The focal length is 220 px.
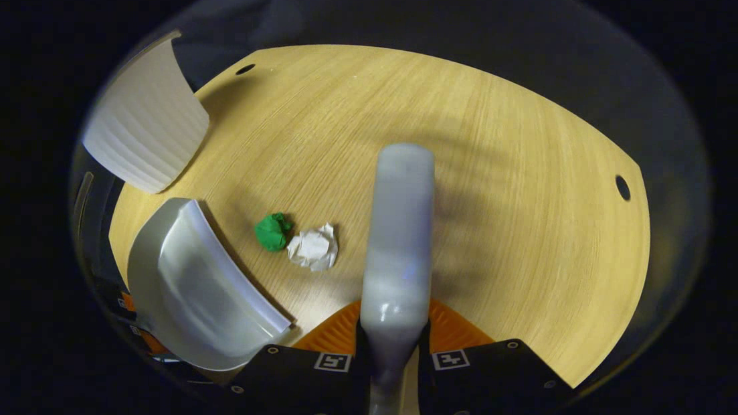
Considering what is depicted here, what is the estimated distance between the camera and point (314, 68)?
27.4 cm

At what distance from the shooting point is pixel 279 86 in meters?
0.266

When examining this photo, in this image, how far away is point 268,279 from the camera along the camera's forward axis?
0.171 m

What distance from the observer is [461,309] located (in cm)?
14.6

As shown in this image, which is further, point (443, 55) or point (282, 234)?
point (443, 55)

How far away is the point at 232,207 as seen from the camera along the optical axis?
20.0 centimetres

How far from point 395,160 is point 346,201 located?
0.273 ft

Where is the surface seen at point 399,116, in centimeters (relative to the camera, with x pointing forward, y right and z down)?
(21.5, 3.3, -11.5)

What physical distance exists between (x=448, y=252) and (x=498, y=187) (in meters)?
0.089

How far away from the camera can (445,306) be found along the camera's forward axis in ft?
0.363

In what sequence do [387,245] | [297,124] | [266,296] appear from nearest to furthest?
1. [387,245]
2. [266,296]
3. [297,124]

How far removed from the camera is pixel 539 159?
0.605ft

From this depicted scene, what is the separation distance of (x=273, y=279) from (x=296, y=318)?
0.147 ft

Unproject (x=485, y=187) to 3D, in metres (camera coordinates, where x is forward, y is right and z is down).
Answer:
(0.180, 0.109, -0.022)

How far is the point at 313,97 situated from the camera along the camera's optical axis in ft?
0.799

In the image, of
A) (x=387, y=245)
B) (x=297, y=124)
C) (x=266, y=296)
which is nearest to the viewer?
(x=387, y=245)

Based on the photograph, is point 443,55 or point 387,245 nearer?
point 387,245

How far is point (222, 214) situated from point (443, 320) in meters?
0.235

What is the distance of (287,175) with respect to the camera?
20.3cm

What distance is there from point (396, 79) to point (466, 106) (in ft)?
0.344

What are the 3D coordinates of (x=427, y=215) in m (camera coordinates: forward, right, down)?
(0.108, 0.030, 0.005)

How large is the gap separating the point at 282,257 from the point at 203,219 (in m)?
0.122

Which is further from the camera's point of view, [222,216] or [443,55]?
[443,55]
